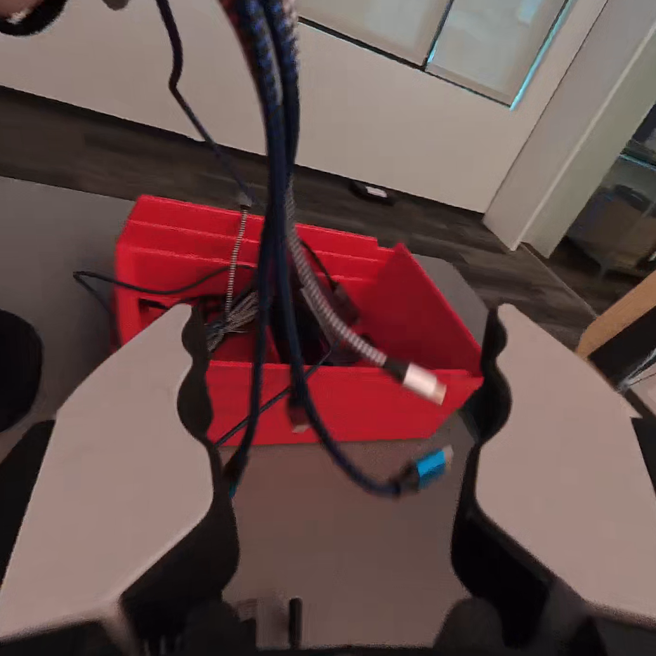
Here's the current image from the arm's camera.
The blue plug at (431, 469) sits 11.8 inches from the camera.
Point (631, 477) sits 2.9 inches from the camera.
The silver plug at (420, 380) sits 8.8 inches from the camera.
